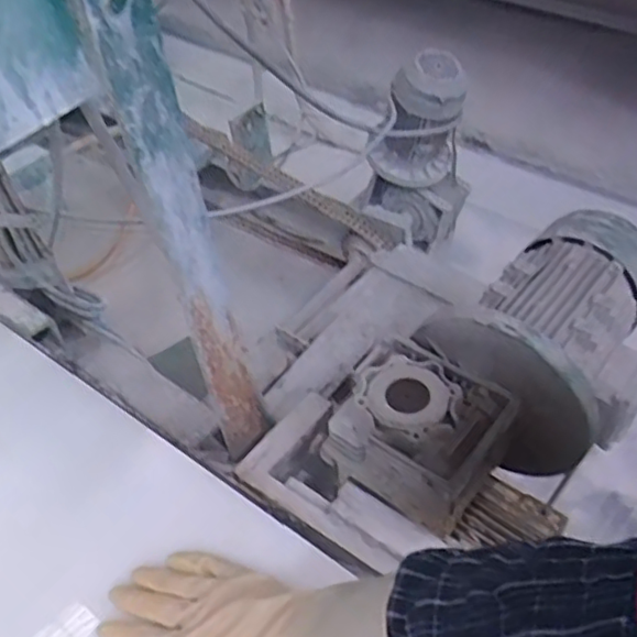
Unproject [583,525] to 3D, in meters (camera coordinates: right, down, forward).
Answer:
(0.542, 0.423, 1.397)

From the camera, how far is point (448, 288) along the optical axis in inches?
47.98

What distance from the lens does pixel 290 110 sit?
7.248 ft

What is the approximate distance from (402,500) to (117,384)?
481 mm

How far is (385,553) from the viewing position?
63.3cm

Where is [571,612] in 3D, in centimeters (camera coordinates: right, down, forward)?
(11.5, 13.4, 31.0)

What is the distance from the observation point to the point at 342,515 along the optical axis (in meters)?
0.660

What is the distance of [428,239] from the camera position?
1.592m

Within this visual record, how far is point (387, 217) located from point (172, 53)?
122.4 cm

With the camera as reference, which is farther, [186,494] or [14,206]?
[14,206]

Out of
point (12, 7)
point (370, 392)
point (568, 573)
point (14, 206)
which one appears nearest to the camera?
point (568, 573)

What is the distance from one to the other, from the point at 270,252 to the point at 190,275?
1.104m

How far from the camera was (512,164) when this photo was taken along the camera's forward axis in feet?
6.872

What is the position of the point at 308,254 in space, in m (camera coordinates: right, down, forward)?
(-0.024, -0.153, 1.659)

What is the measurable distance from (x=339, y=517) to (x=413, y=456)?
0.125m

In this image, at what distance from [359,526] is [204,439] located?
0.977ft

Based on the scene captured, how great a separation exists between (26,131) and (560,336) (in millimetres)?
475

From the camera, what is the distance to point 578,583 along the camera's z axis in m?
0.314

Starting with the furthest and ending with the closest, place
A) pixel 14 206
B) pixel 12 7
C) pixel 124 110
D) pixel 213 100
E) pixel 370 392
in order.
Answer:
pixel 213 100, pixel 14 206, pixel 370 392, pixel 124 110, pixel 12 7

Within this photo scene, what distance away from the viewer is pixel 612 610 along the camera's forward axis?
0.292m

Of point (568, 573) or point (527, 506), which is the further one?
point (527, 506)

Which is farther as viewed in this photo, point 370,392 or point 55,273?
point 55,273

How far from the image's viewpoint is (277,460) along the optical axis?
2.387ft
